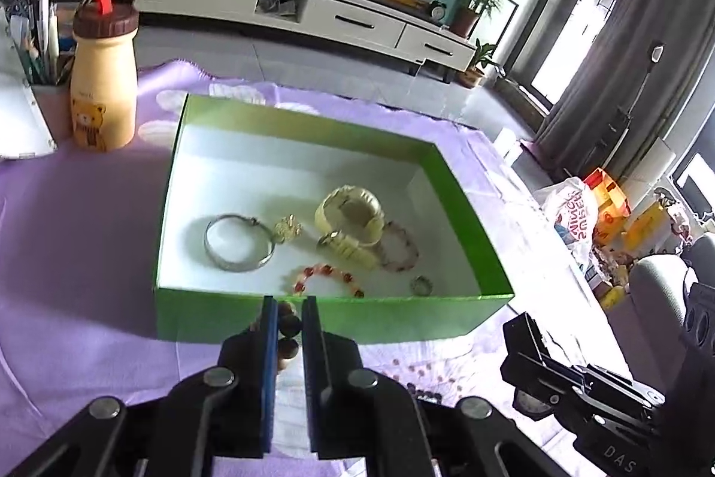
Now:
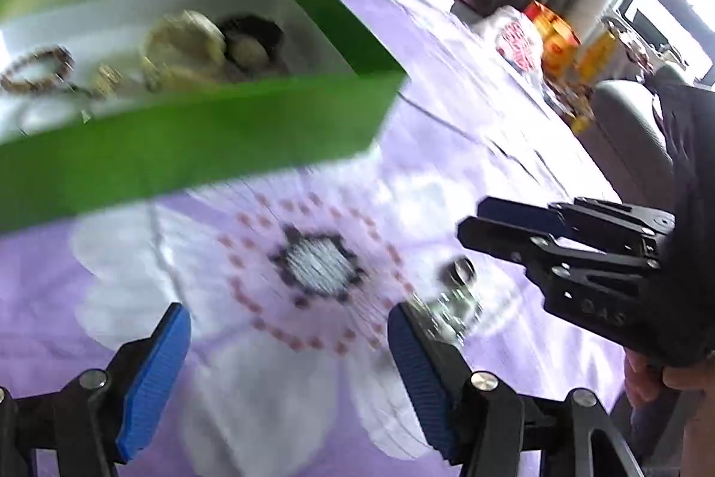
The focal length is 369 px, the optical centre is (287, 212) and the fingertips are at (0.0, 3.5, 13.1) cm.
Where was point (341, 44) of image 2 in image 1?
[471, 256]
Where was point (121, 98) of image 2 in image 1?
[296, 248]
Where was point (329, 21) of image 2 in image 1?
[464, 230]
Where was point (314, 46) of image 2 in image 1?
[441, 239]
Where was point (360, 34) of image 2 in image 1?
[489, 253]
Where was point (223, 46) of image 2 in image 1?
[382, 226]
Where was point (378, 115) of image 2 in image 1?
[486, 317]
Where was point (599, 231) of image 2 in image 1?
[609, 394]
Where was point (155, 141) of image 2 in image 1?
[339, 319]
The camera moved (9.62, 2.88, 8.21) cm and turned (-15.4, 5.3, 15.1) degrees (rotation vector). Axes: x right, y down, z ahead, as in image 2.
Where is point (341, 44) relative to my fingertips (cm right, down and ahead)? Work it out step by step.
In image 1: (471, 256)
Lens distortion: too large to triangulate
Depth ≈ 25.0 cm
Right of the camera ≈ 3.9 cm
Down from the camera ≈ -12.4 cm
From the fingertips = (right, down, depth) − fingertips = (3.9, -12.4, 25.0) − (0.0, 3.5, 13.1) = (3.9, -15.9, 11.9) cm
Between the fingers? no
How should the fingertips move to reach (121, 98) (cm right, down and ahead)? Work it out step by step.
In image 1: (296, 248)
Lens distortion: too large to triangulate
Depth ≈ 24.1 cm
Right of the camera ≈ -12.1 cm
Down from the camera ≈ -8.3 cm
From the fingertips = (right, down, depth) − fingertips = (-12.1, -8.3, 24.1) − (0.0, 3.5, 13.1) = (-12.1, -11.8, 11.0) cm
Between the fingers? no
